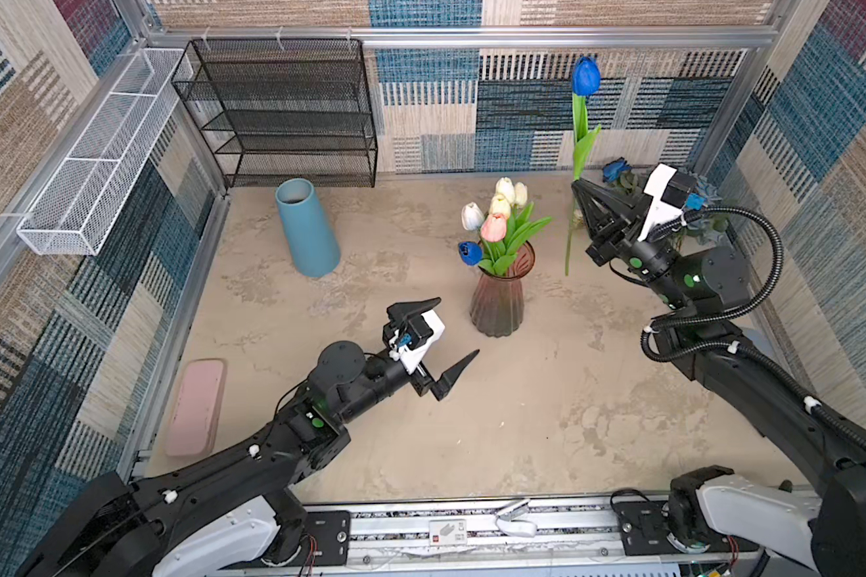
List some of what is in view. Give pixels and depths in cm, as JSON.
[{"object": "pink tulip", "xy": [493, 227], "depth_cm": 73.3}, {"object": "blue rose", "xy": [614, 167], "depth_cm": 119.5}, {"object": "yellow tulip", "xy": [499, 204], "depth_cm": 74.7}, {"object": "teal cylindrical vase", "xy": [312, 243], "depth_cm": 97.4}, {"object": "pink ribbed glass vase", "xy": [498, 303], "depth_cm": 96.7}, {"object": "white wire mesh basket", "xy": [78, 211], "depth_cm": 71.4}]
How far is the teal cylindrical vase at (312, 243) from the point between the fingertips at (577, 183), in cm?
53.9
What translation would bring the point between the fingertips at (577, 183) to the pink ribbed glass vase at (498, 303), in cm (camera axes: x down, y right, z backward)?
20.9, -7.2, -29.8
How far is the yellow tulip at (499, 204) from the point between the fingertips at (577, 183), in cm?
12.6
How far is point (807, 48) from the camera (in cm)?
90.8
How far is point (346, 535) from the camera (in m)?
0.74
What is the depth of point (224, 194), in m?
1.24
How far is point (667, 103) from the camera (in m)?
1.15
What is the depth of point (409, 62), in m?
1.05
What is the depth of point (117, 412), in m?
0.86
